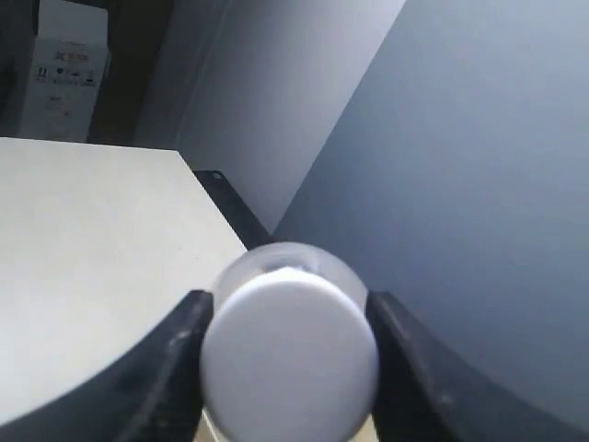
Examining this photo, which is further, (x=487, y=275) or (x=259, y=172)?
(x=259, y=172)

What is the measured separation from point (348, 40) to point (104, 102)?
108.7 centimetres

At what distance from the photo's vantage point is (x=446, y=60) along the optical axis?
71.2 cm

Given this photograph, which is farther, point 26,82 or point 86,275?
point 26,82

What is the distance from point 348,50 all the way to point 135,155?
1.674 feet

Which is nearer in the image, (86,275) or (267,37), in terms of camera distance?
(86,275)

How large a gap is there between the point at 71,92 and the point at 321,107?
2.801 ft

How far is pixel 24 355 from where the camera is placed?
0.422m

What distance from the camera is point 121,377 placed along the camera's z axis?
0.248ft

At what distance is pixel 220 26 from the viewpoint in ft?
4.432

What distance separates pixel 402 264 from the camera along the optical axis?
0.782 metres

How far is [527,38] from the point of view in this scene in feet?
2.069

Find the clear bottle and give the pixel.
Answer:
[290, 363]

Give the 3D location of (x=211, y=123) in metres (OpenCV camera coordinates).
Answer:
(-0.251, -0.235, 1.386)

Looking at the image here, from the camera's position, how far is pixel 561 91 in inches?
23.88

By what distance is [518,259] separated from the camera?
655mm

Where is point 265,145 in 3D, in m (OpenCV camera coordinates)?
(-0.073, -0.147, 1.193)

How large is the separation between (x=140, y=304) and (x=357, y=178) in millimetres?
462
